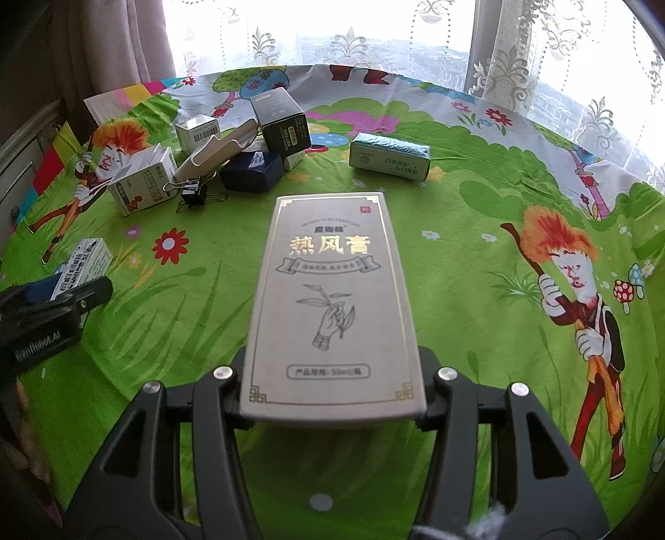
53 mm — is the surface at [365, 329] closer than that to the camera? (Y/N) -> N
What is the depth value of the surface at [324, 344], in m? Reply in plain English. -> From the lens, the surface at [324, 344] is about 0.076 m away.
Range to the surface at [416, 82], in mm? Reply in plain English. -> The surface at [416, 82] appears at a camera distance of 322 mm.
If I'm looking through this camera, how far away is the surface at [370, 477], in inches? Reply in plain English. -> In camera coordinates, the surface at [370, 477] has a depth of 3.2 in.
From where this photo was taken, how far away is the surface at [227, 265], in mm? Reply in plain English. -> The camera sees the surface at [227, 265] at a depth of 156 mm.
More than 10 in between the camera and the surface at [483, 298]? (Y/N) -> N
